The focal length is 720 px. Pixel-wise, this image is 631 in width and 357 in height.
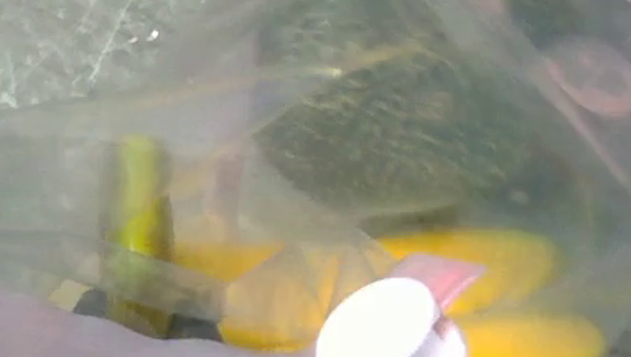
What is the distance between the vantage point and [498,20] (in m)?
0.34

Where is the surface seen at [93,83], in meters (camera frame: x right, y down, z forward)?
(-0.129, -0.056, 0.402)

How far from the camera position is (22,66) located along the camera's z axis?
420 millimetres

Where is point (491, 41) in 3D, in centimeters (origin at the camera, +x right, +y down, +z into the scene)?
(7.4, -5.9, 33.7)

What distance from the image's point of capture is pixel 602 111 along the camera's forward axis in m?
0.33

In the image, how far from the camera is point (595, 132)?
0.33m

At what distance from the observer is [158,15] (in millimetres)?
392

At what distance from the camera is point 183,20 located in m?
0.39

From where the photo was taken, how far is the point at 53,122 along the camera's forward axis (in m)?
0.40

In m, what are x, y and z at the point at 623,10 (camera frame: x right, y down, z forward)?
(0.124, -0.068, 0.327)

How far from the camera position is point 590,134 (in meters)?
0.33

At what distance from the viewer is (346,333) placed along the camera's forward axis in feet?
0.30
